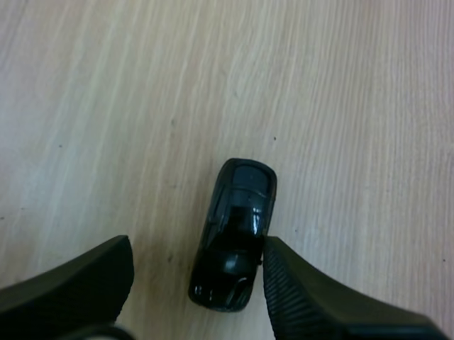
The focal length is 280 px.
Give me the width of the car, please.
2.6 cm
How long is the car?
6.5 cm
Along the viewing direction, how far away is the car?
11.4 cm
